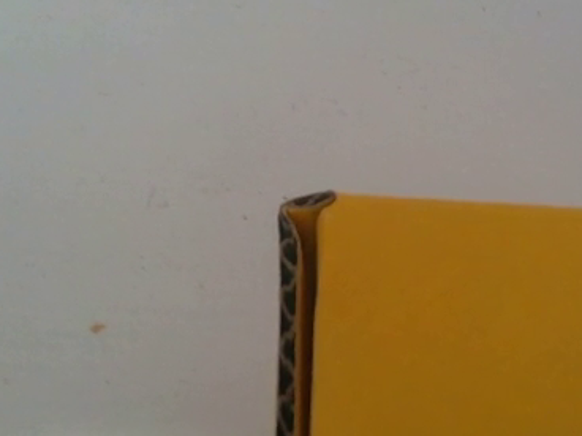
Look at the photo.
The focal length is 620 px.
[request] Give an estimate of the distance between point 310,62 and point 35,365.
[a] 47.2 cm
[b] 11.7 cm
[c] 94.8 cm
[d] 23.5 cm
[reply] [b]
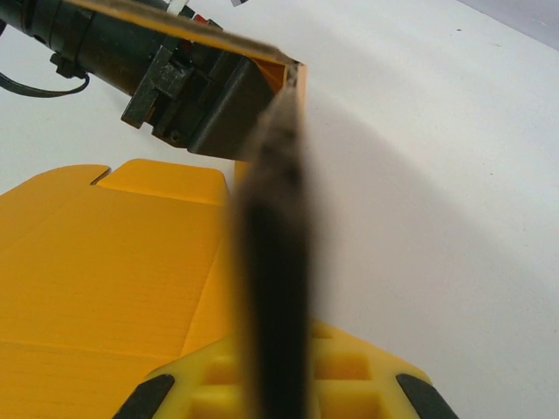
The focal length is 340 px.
[request] Give an estimate of the distance between point 306,187 and point 429,225.
[a] 4.8 cm
[b] 9.6 cm
[c] 2.4 cm
[reply] [b]
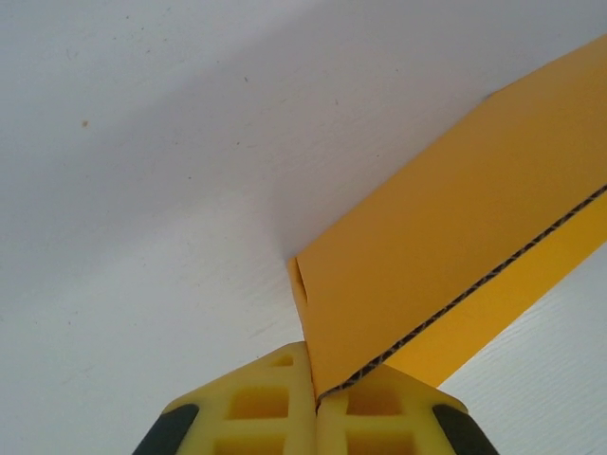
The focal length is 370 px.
[request] Give an estimate of the distance between point 509,344 and point 504,339. In centimetres, please.
[reply] 0.5 cm
